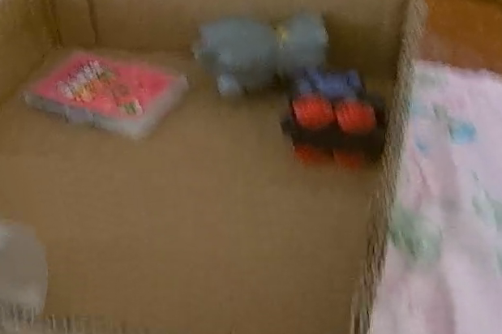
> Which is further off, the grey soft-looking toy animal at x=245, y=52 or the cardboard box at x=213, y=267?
the grey soft-looking toy animal
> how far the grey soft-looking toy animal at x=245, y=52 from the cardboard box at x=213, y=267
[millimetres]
approximately 122 millimetres
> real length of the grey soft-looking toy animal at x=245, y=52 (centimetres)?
approximately 7.0 centimetres
